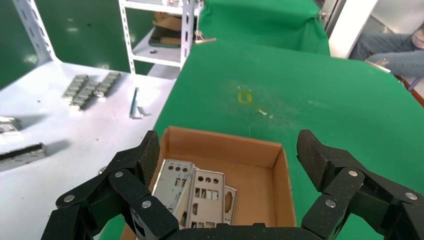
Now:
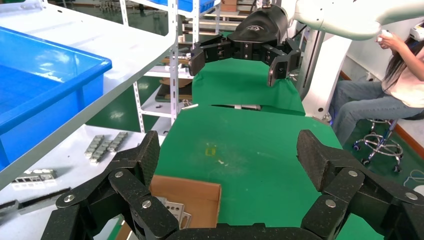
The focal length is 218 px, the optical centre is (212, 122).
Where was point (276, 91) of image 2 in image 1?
[300, 34]
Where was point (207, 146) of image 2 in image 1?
[239, 91]
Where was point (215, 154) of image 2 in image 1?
[252, 101]
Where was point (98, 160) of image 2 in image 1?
[81, 108]
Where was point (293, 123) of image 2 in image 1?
[344, 68]
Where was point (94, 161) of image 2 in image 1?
[76, 109]
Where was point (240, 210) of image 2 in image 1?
[307, 183]
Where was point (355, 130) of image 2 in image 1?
hidden
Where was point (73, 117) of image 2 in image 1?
out of view
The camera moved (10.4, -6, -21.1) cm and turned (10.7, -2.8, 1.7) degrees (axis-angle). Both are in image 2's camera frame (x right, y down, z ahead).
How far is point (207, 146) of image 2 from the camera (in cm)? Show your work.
Match in image 1: (239, 91)
Lens distortion: small
Corrected for the turn = (239, 91) rotated by (-10.7, 2.8, -1.7) degrees = (249, 131)
Disparity in x = 249 - 207 = 42 px
Pixels from centre = 249 - 212 = 37 px
Depth = (focal length * move right - pixels from centre * move ahead) / disparity = (218 * 10.4 - 37 * (-21.1)) / 42 = (2267.2 - (-780.7)) / 42 = 3047.9 / 42 = 72.6 cm
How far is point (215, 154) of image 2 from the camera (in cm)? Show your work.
Match in image 1: (252, 101)
Lens distortion: small
Corrected for the turn = (252, 101) rotated by (-10.7, 2.8, -1.7) degrees = (263, 140)
Disparity in x = 263 - 215 = 48 px
Pixels from centre = 263 - 212 = 51 px
Depth = (focal length * move right - pixels from centre * move ahead) / disparity = (218 * 10.4 - 51 * (-21.1)) / 48 = (2267.2 - (-1076.1)) / 48 = 3343.3 / 48 = 69.7 cm
